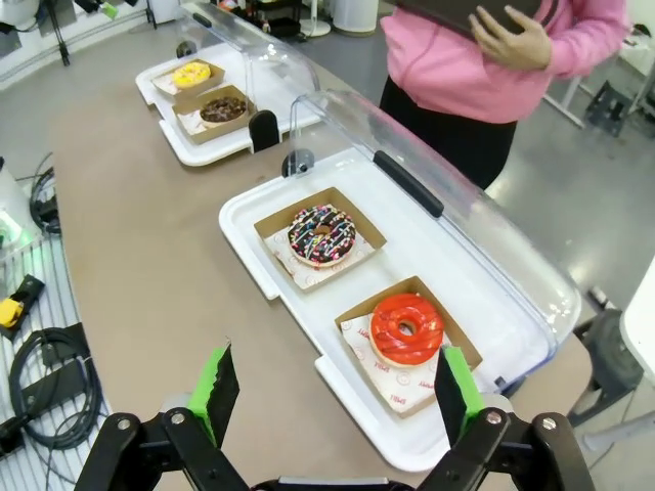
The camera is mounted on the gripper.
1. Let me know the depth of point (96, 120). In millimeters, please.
716
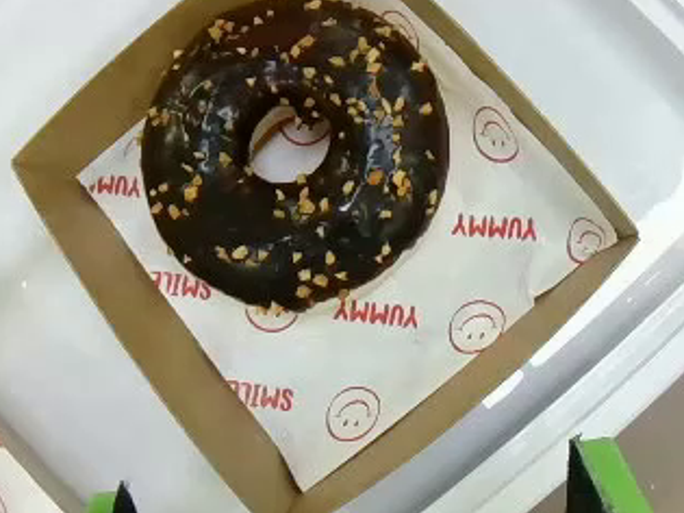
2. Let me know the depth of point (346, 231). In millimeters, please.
210
